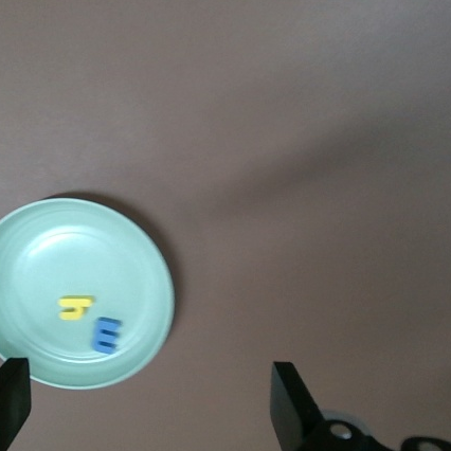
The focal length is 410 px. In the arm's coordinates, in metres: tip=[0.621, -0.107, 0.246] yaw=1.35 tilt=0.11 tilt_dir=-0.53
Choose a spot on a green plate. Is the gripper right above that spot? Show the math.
Green plate: pixel (48, 255)
Where the gripper would land: (175, 240)
Gap right in the picture ~ -0.128 m
Gap up in the picture ~ -0.013 m
Picture right, in the arm's axes = (cos(yaw), sin(yaw)) = (cos(1.35), sin(1.35)) = (0.219, 0.976)
Picture up, in the arm's axes = (-sin(yaw), cos(yaw)) = (-0.976, 0.219)
Move = gap right * picture right + gap up * picture up = -0.128 * (0.219, 0.976) + (-0.013) * (-0.976, 0.219) = (-0.015, -0.128) m
New position = tip + move = (0.621, -0.107) + (-0.015, -0.128) = (0.606, -0.235) m
Length of the move = sqrt((-0.015)**2 + (-0.128)**2) = 0.129 m
Lined up (within 0.02 m)? 0.129 >= 0.02, so no
